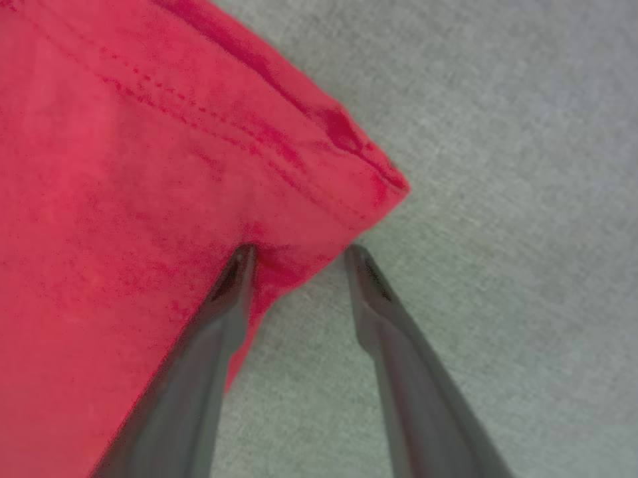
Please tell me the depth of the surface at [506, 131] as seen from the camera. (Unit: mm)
The depth is 97 mm.
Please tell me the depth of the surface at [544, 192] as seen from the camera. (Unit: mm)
The depth is 104 mm.
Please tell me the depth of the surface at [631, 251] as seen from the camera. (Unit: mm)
The depth is 113 mm.
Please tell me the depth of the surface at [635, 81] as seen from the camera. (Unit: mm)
The depth is 96 mm.
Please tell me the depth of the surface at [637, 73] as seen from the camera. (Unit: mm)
The depth is 96 mm.
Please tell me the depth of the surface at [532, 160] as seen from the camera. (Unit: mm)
The depth is 101 mm.
